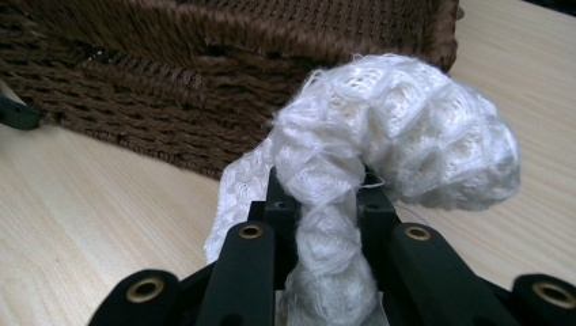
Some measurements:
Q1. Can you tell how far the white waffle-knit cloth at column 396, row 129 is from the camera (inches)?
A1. 3.0 in.

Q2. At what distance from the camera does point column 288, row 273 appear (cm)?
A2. 8.0 cm.

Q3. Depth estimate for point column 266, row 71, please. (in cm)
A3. 11.6 cm.

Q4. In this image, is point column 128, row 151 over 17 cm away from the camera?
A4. Yes.

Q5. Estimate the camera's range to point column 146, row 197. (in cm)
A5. 19.5 cm.

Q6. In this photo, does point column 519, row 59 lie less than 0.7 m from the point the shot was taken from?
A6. Yes.

